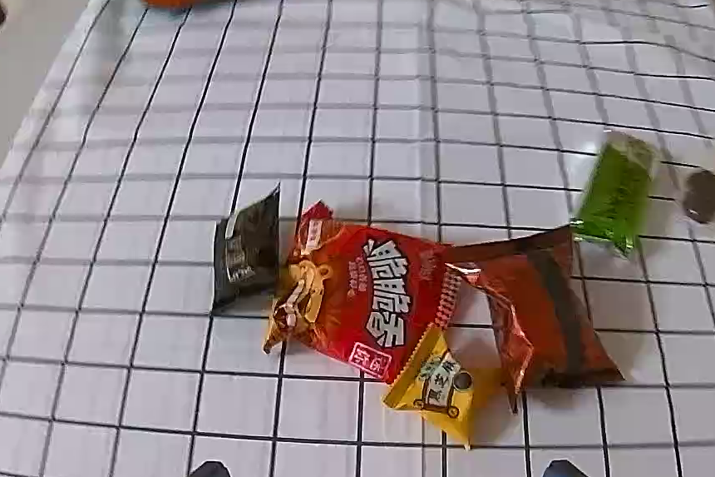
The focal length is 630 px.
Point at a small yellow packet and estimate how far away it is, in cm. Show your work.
Location: (433, 386)
Edges: (407, 364), (483, 402)
Size in pixels = √((483 - 407)² + (402 - 364)²) = 85 px
Actual size ≈ 4.7 cm
Distance = focal length × actual size / size in pixels = 630 × 4.7 / 85 = 34.8 cm
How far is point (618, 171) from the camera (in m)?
0.42
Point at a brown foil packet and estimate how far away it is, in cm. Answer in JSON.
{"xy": [549, 341], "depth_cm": 33.1}
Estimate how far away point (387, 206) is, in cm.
42.2
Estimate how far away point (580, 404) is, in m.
0.35
